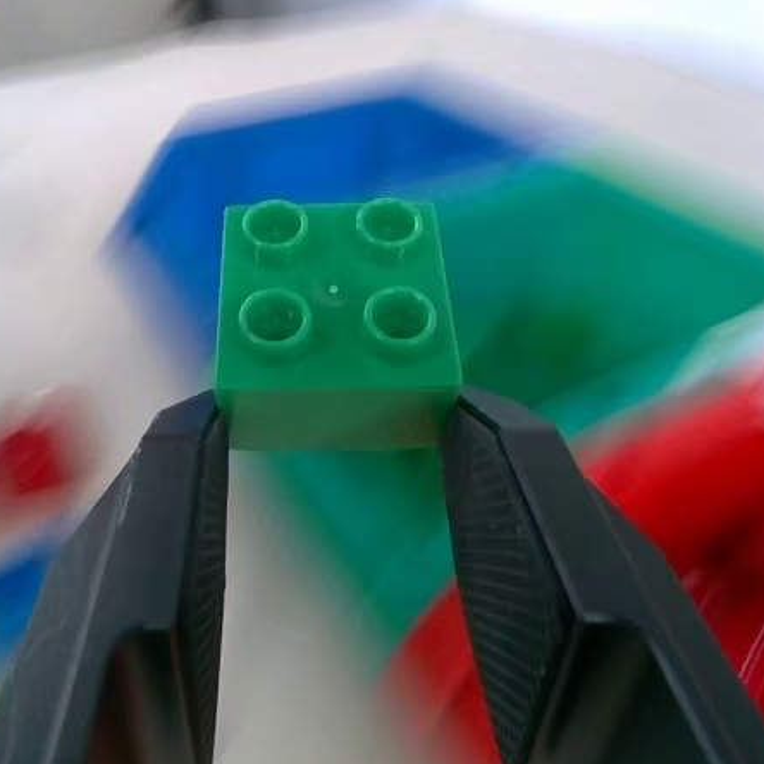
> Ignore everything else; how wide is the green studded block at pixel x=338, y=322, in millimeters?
Best guess: 32 mm.
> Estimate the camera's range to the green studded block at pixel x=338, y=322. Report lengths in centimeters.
About 9.3 cm from the camera.
